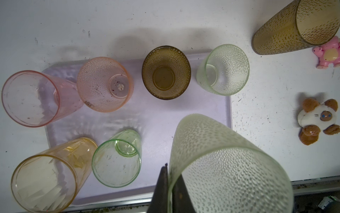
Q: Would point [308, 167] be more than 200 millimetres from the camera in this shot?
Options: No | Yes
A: Yes
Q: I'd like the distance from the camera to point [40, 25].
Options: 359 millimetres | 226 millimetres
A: 226 millimetres
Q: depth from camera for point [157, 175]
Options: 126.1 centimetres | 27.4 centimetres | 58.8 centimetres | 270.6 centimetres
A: 27.4 centimetres
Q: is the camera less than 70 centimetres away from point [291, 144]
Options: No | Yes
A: Yes
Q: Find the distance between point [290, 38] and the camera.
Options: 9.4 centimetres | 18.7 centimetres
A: 18.7 centimetres
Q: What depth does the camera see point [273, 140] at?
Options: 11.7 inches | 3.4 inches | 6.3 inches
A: 11.7 inches
